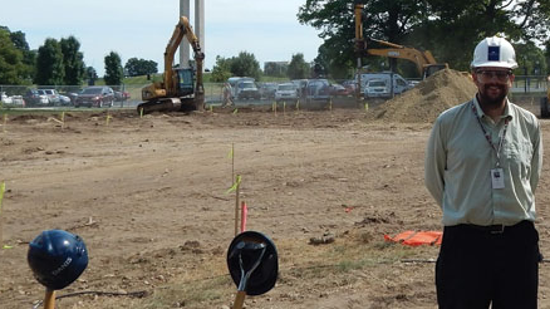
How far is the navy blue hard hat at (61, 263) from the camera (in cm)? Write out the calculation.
Edge pixels: (26, 259), (88, 259)
Real size ≈ 23.0 cm
Size in pixels = 88 − 26 = 62 px
Focal length ≈ 800 px
Distance from the camera = focal length × real size ÷ size in pixels = 800 × 23.0 ÷ 62 = 296.8 cm
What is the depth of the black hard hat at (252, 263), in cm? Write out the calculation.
Edge pixels: (251, 230), (251, 296)
Real size ≈ 28.0 cm
Size in pixels = 296 − 230 = 66 px
Distance from the camera = focal length × real size ÷ size in pixels = 800 × 28.0 ÷ 66 = 339.4 cm
